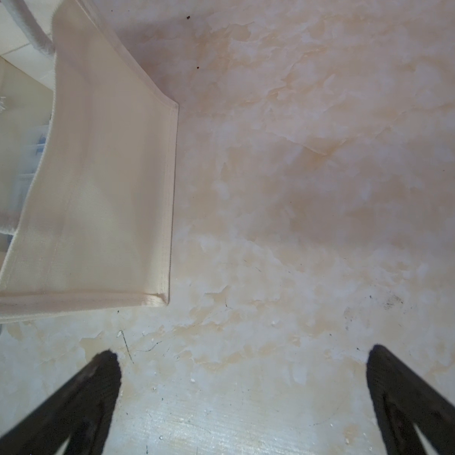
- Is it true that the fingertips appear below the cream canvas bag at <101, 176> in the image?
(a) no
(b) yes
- b
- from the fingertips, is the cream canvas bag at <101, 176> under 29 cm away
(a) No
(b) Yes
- b
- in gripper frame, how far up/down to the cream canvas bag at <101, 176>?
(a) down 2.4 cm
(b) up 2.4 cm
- b
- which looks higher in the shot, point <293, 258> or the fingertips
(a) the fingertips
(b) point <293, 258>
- b
